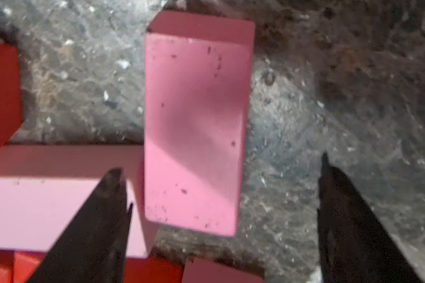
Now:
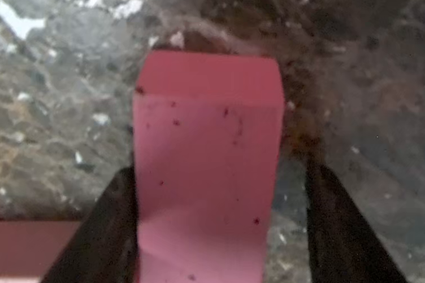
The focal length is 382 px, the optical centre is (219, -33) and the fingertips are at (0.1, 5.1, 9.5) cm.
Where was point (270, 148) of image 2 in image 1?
[242, 82]
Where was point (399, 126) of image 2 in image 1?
[356, 85]
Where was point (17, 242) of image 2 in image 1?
[57, 155]
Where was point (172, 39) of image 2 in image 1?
[177, 2]
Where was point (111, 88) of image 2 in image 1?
[132, 39]
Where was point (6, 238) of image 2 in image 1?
[49, 152]
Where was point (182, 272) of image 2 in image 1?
[177, 186]
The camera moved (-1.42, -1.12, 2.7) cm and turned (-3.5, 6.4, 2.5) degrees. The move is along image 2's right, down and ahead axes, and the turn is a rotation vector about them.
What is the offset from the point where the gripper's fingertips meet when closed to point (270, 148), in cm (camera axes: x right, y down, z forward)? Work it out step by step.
Match in image 1: (242, 82)
Lens distortion: small
With the camera's turn undone = (242, 82) rotated by (3.5, -6.4, -2.5) degrees = (204, 57)
Disparity in y = 57 - 148 = -91 px
Pixels from centre = 57 - (-33) = 90 px
Depth = (focal length * move down - pixels from centre * move ahead) / disparity = (382 * (-1.12) - 90 * 2.7) / (-91) = (-427.84 - 243) / (-91) = -670.84 / (-91) = 7.4 cm
Right of the camera: about 1.0 cm
Down from the camera: about 3.3 cm
From the fingertips = (right, down, depth) - fingertips = (1.0, 3.3, 7.4) - (0.1, 5.1, 9.5) = (0.9, -1.8, -2.1) cm
Would closing now pinch that exact spot? no
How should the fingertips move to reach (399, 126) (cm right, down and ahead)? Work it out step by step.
Match in image 1: (356, 85)
Lens distortion: small
With the camera's turn undone = (356, 85) rotated by (3.5, -6.4, -2.5) degrees = (312, 52)
Disparity in x = 312 - 399 = -87 px
Pixels from centre = 312 - 219 = 93 px
Depth = (focal length * move right - pixels from centre * move ahead) / disparity = (382 * (-1.42) - 93 * 2.7) / (-87) = (-542.44 - 251.1) / (-87) = -793.54 / (-87) = 9.1 cm
Right of the camera: about 4.3 cm
Down from the camera: about 3.5 cm
From the fingertips = (right, down, depth) - fingertips = (4.3, 3.5, 9.1) - (0.1, 5.1, 9.5) = (4.2, -1.6, -0.4) cm
Would closing now pinch that exact spot? maybe
